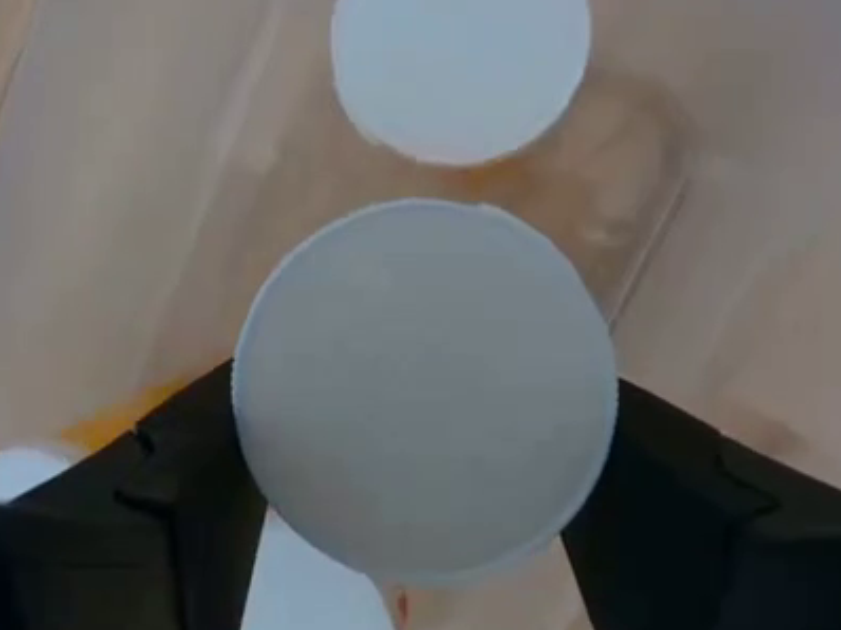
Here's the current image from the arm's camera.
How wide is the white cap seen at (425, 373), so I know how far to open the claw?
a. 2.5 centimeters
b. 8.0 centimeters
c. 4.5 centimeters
c
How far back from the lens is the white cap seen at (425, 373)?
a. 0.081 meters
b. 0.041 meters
a
